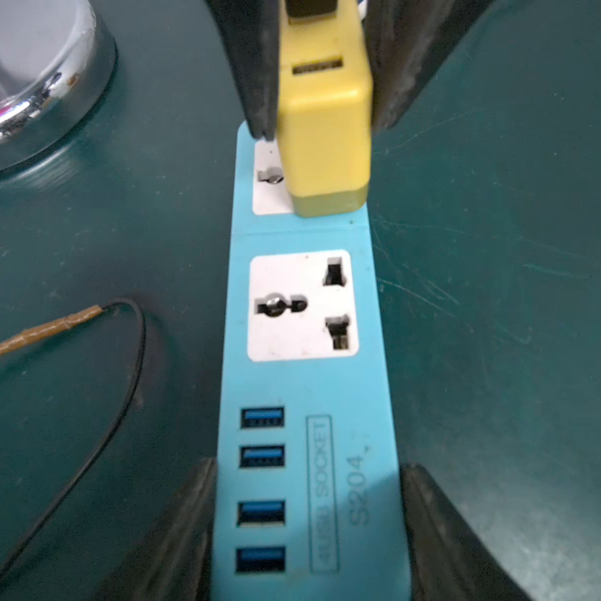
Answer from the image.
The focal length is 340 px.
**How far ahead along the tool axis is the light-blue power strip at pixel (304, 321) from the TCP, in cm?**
~1.6 cm.

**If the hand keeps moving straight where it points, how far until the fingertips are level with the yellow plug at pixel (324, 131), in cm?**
~2.7 cm.

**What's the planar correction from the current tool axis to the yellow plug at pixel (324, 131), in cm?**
Right by 0.3 cm and up by 8.4 cm.

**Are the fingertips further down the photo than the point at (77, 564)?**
No.

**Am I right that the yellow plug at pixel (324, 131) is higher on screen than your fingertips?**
Yes.

